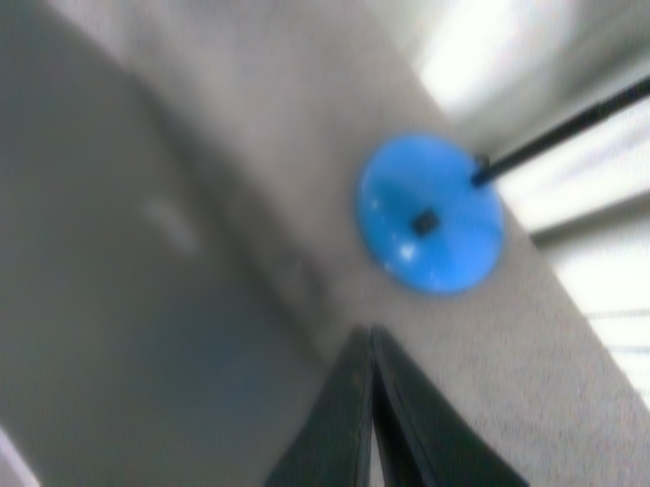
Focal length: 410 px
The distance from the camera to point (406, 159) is 33.4 centimetres.
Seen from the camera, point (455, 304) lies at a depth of 33.4 centimetres.
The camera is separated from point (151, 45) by 30.4 centimetres.
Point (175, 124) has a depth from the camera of 29.3 centimetres.
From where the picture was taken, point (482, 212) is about 34.1 centimetres away.
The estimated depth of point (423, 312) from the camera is 32.1 centimetres.
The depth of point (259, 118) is 31.8 centimetres.
